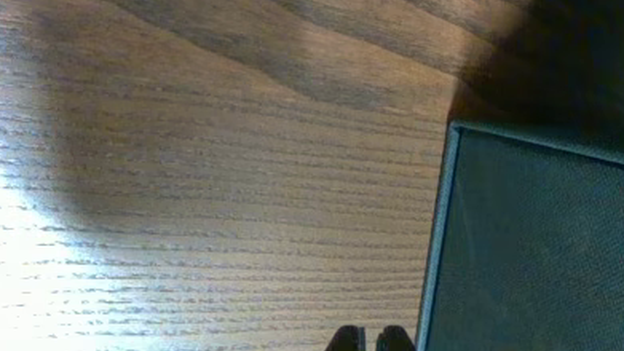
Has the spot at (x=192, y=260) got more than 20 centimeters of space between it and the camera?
No
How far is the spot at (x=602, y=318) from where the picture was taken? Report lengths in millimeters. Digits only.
118
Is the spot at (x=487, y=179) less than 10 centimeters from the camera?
No
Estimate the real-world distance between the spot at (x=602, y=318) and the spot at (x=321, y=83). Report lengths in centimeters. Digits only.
9.5
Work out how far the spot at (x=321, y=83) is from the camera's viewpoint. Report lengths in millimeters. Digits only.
149
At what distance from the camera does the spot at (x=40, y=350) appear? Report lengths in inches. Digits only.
5.4
